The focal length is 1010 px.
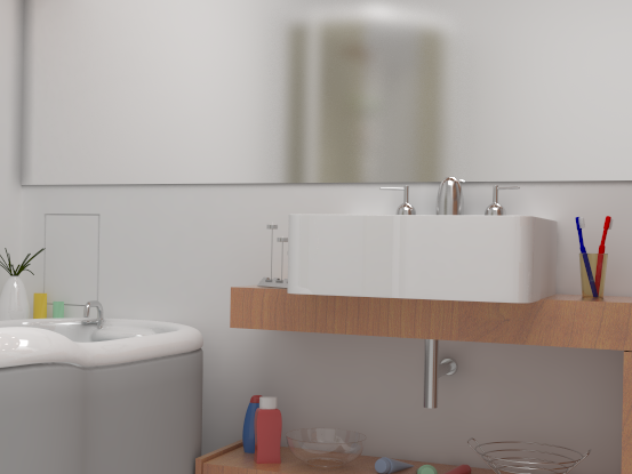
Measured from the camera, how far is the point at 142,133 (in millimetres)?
3544

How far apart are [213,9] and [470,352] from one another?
143cm

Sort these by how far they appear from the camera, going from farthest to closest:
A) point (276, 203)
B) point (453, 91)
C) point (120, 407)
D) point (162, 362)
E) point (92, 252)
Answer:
1. point (92, 252)
2. point (276, 203)
3. point (453, 91)
4. point (162, 362)
5. point (120, 407)

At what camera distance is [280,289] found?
117 inches

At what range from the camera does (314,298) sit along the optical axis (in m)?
2.94

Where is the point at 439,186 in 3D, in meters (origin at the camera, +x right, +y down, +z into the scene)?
(0.37, -0.15, 3.10)

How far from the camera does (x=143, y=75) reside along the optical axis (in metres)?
3.55

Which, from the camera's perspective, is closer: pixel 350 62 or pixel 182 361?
pixel 182 361

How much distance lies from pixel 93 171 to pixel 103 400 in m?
1.21

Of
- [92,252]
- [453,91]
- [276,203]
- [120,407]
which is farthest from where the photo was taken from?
[92,252]

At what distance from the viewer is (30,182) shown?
3.71 metres

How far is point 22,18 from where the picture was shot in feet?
12.2

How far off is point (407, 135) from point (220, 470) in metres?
1.19

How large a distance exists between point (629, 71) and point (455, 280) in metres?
0.89

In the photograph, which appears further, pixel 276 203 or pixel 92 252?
pixel 92 252

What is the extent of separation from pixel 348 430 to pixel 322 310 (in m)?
0.55

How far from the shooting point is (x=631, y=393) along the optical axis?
2.65m

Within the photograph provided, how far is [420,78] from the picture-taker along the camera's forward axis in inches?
126

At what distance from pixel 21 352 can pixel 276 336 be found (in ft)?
4.57

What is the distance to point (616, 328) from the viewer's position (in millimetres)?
2663

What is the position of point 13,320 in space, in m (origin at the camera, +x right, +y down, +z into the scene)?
(-1.02, 0.28, 3.33)

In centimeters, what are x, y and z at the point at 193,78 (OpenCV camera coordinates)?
(-42, -55, 348)

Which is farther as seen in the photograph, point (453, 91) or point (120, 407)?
point (453, 91)
